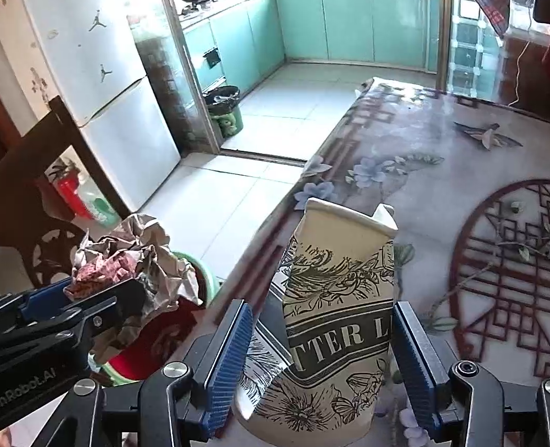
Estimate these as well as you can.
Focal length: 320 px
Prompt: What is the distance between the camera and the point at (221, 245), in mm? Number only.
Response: 1436

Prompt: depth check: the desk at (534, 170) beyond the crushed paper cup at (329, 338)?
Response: yes

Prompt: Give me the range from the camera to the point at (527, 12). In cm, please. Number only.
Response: 59.8

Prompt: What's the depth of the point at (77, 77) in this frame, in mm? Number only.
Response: 1162

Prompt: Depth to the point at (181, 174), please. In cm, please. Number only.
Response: 187.3

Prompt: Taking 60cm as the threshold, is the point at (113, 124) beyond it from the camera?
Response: yes

